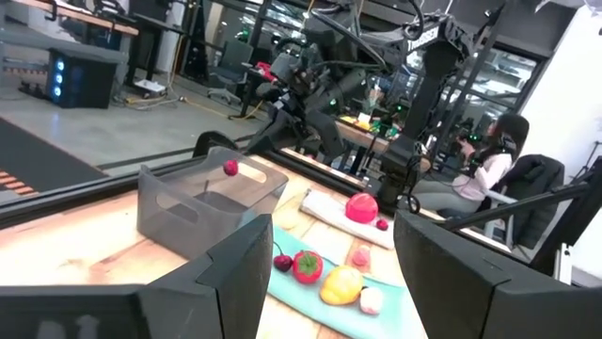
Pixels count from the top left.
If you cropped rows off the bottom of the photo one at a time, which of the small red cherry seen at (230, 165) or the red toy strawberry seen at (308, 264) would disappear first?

the red toy strawberry

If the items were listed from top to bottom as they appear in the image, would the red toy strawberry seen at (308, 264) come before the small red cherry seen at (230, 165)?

no

